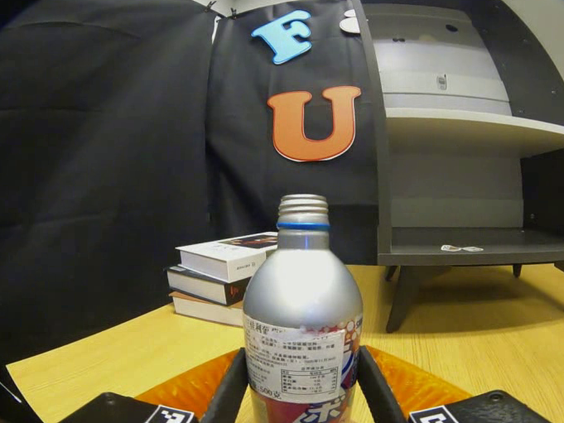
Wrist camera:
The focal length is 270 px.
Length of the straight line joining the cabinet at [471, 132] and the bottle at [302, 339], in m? 0.390 m
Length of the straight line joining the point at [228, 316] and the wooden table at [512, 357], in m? 0.434 m
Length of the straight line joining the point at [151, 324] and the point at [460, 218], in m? 0.671 m
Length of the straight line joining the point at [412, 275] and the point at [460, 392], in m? 0.297 m
